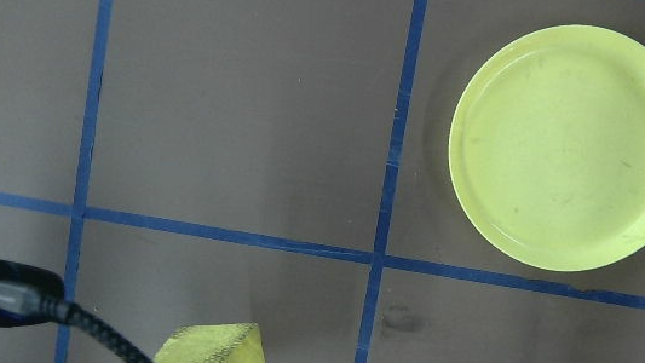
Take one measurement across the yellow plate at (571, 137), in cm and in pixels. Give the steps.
Real size ~ 18.4 cm
Opposite edges: (571, 26), (571, 270)
Apparent size = 270 - 26 = 244 px
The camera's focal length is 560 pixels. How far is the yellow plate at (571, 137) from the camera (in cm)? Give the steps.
Depth = focal length * real size / apparent size = 560 * 18.4 / 244 = 42.2 cm
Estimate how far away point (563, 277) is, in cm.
44.3
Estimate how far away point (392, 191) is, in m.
0.439
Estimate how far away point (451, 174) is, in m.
0.423
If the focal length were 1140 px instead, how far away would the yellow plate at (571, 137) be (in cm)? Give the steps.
Depth = focal length * real size / apparent size = 1140 * 18.4 / 244 = 86.0 cm
